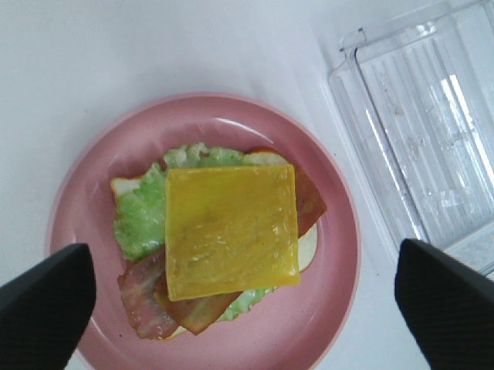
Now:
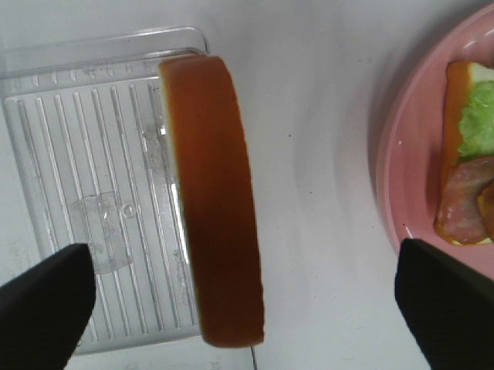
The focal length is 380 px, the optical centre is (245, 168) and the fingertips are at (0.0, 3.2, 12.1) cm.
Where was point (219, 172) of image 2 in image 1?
out of view
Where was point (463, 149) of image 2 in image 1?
[129, 256]
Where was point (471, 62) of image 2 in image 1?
[113, 178]
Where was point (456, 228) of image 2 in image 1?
[150, 327]
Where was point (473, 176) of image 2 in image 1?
[145, 275]
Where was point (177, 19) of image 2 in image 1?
out of view
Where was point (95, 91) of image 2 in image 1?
out of view
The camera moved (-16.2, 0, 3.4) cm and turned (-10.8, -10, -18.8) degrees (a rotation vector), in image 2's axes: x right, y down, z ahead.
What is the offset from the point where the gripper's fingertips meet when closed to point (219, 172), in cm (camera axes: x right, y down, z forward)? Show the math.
Match in image 1: out of view, so can't triangulate
Estimated depth ≈ 10.5 cm
Right of the camera = (x - centre x) * depth / focal length = (219 - 245) * 10.5 / 380 = -0.7 cm
Down from the camera = (y - centre y) * depth / focal length = (172 - 168) * 10.5 / 380 = 0.1 cm
Offset = (right, down, depth) - fingertips = (-0.7, 0.1, 10.5) - (0.0, 3.2, 12.1) = (-0.7, -3.1, -1.6) cm
Between the fingers? no
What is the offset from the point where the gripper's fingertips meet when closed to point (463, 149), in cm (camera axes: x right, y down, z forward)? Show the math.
Match in image 1: (129, 256)
Lens distortion: small
With the camera's turn undone = (129, 256) rotated by (10.8, 10, 18.8) degrees = (190, 153)
Disparity in x = 190 - 463 = -273 px
Pixels from centre = 190 - 245 = -55 px
Depth = (focal length * move right - pixels from centre * move ahead) / disparity = (380 * (-16.2) - (-55) * 3.4) / (-273) = (-6156 - (-187)) / (-273) = -5969 / (-273) = 21.9 cm
Right of the camera ≈ 12.4 cm
Down from the camera ≈ -1.0 cm
Offset = (right, down, depth) - fingertips = (12.4, -1.0, 21.9) - (0.0, 3.2, 12.1) = (12.4, -4.2, 9.8) cm
Between the fingers? no
